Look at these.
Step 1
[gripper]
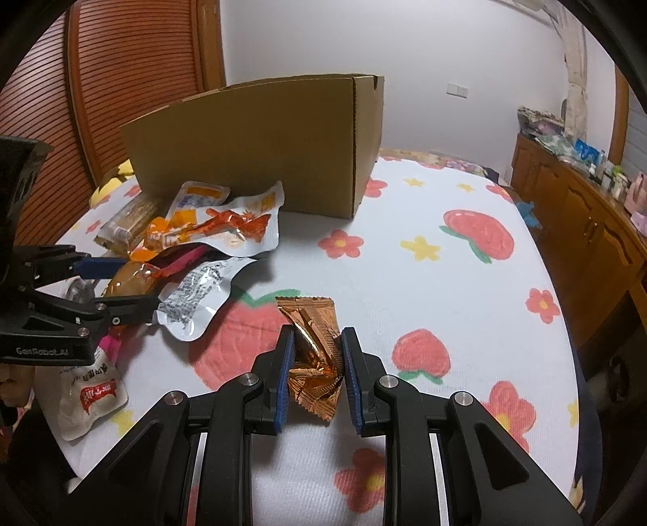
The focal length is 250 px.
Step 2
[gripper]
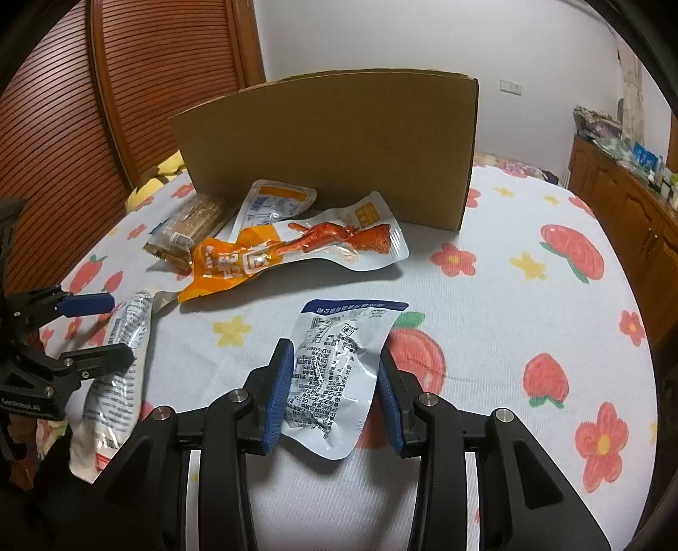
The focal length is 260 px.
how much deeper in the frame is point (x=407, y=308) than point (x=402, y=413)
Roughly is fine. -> Roughly 79 millimetres.
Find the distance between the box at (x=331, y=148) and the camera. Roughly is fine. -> Roughly 181 millimetres.
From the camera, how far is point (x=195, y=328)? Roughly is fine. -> Roughly 158 millimetres.
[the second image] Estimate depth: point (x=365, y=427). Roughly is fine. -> Roughly 105 millimetres.
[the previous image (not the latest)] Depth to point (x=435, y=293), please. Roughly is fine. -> Roughly 154 millimetres.
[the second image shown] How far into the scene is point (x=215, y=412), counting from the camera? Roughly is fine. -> Roughly 68 millimetres.
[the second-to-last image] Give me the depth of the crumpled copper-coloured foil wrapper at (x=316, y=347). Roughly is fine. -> Roughly 107 millimetres.
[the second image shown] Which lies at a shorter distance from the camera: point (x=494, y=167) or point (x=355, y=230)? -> Point (x=355, y=230).
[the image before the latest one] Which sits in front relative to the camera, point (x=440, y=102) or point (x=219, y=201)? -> Point (x=219, y=201).
